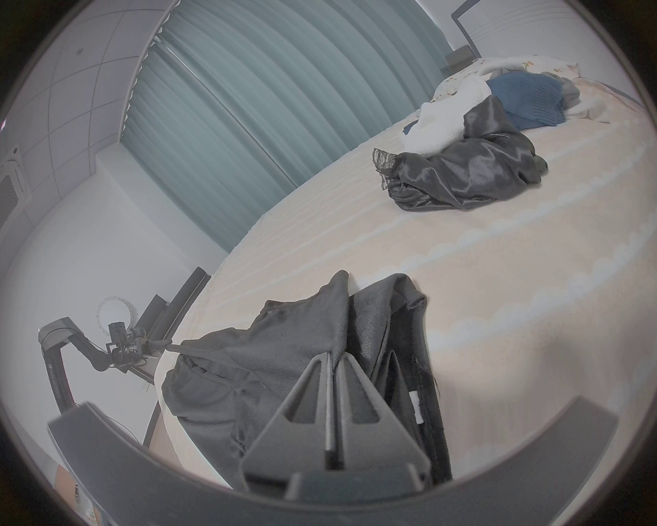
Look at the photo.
How much extra distance from the camera does the spot at x=191, y=253 have compared with the spot at x=443, y=352? No need to be exact.
Approx. 194 cm.
Depth to the spot at x=488, y=222, please. No need to be exact.
Approx. 13 cm.
Of the spot at x=272, y=125 and the spot at x=210, y=159, which one is farther from the camera?
The spot at x=210, y=159.
Depth to the spot at x=199, y=120, please. No need to be exact.
Approx. 115 cm.
what's the real distance the spot at x=272, y=125 to the spot at x=443, y=352
No need to be exact.
Approx. 171 cm.
Judge whether the spot at x=331, y=191 lies more than 20 cm away from the camera. Write 1 for yes and 0 for no.
1
Please estimate how far the spot at x=331, y=191 lies from the spot at x=488, y=222. No need to be exact.
Approx. 48 cm.
